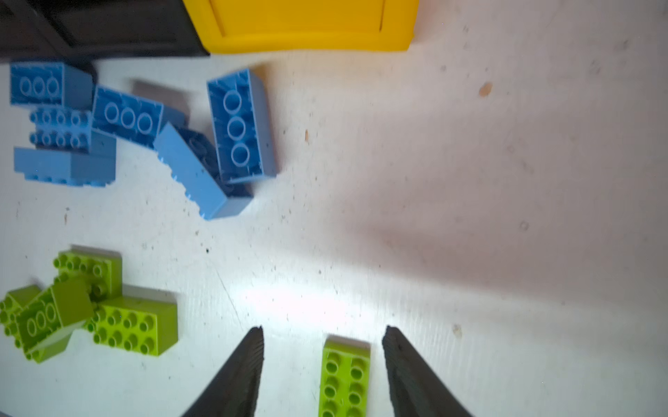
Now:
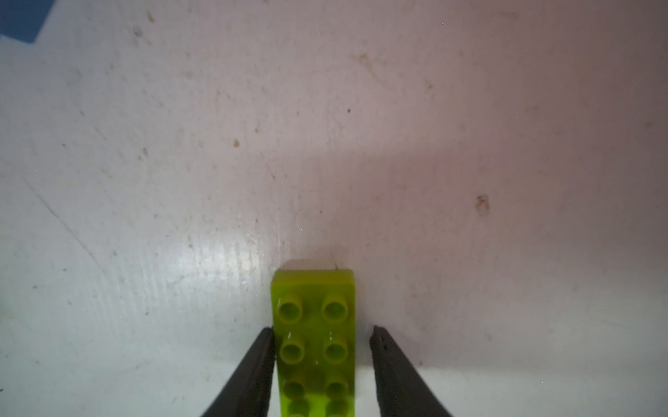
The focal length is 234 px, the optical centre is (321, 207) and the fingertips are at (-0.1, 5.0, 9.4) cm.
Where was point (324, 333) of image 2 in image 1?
[349, 385]
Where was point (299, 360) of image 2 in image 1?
[333, 398]
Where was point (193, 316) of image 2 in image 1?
[281, 360]
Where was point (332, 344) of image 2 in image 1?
[352, 393]
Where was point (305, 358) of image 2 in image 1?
[336, 398]
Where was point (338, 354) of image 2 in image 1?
[356, 400]
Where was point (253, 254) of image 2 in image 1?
[320, 330]
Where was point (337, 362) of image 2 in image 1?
[355, 405]
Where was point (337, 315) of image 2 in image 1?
[357, 377]
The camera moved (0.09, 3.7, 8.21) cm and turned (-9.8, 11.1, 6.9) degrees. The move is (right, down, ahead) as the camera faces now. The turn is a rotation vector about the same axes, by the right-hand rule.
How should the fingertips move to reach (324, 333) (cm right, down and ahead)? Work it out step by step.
Match in image 1: (349, 385)
Lens distortion: small
Without the rotation = (349, 385) rotated by (9.8, -11.1, -6.9) degrees = (320, 326)
Disparity in y = 326 - 333 = -7 px, too small to triangulate
Depth by eye ≈ 8.7 cm
Right of the camera ≈ 0.1 cm
Down from the camera ≈ 4.4 cm
Offset = (right, down, depth) - fingertips = (0.1, 4.4, 8.7) - (-0.1, 5.0, 9.4) = (0.2, -0.6, -0.7) cm
Would the fingertips close on that exact spot? yes
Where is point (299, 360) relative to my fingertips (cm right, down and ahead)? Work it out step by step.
Match in image 1: (333, 398)
Lens distortion: small, but non-square pixels can throw off triangulation
Depth by eye ≈ 8.6 cm
Right of the camera ≈ -0.8 cm
Down from the camera ≈ 5.3 cm
Offset = (right, down, depth) - fingertips = (-0.8, 5.3, 8.6) - (-0.1, 5.0, 9.4) = (-0.7, 0.3, -0.8) cm
Would the fingertips close on that exact spot? yes
